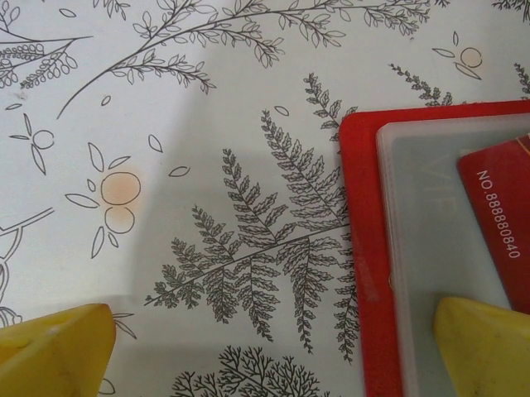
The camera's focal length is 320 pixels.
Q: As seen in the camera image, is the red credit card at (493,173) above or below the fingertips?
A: Above
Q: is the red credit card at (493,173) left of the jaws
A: No
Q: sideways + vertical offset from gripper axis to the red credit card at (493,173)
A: Right: 6.5 centimeters, then up: 3.7 centimeters
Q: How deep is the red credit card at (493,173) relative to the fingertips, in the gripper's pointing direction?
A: ~2.0 centimeters
